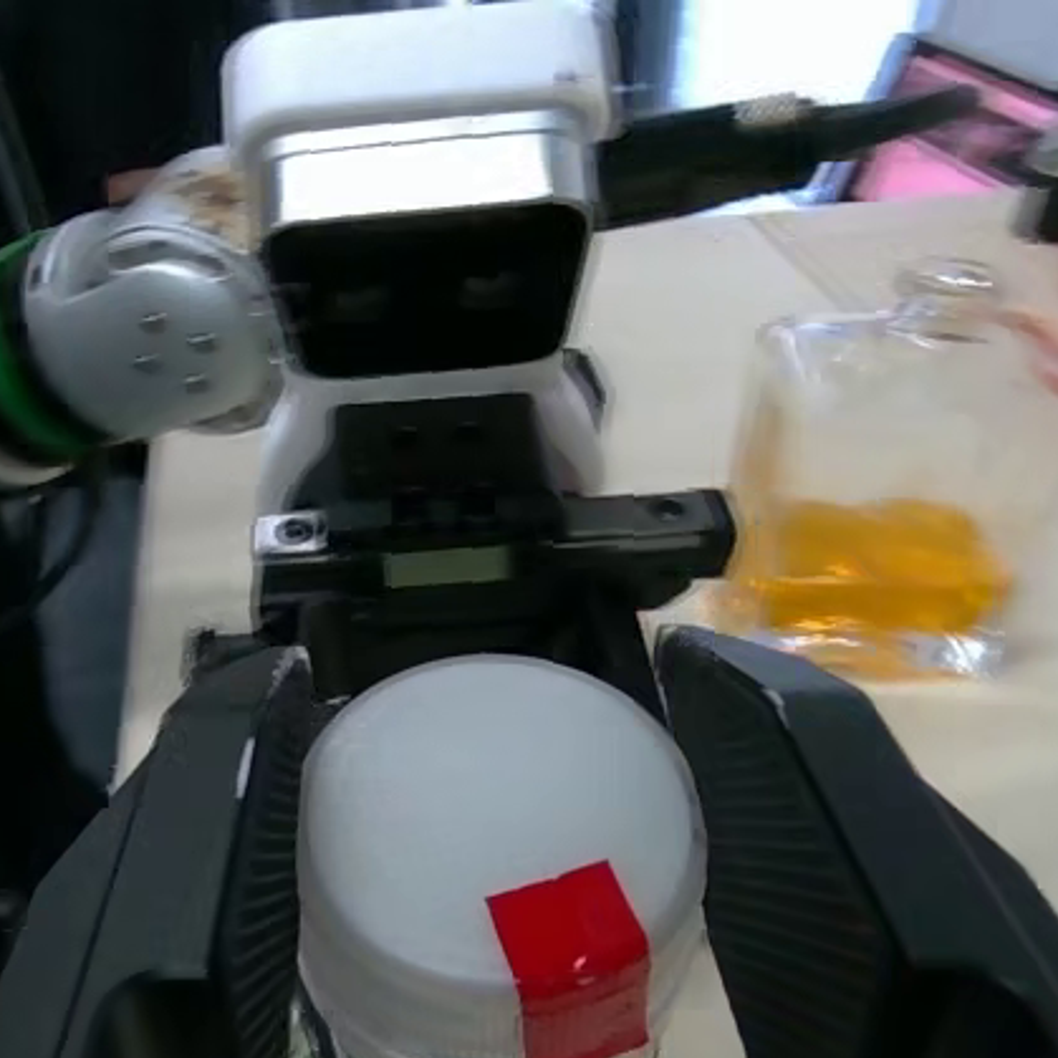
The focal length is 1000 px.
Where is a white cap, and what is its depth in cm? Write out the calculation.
Location: (473, 781)
Edges: (301, 886), (703, 886)
Apparent size = 703 − 301 = 402 px
Actual size ≈ 3.3 cm
Distance = focal length × actual size / apparent size = 1000 × 3.3 / 402 = 8.2 cm
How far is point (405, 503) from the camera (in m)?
0.151
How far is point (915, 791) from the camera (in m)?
0.068
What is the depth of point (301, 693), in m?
0.100
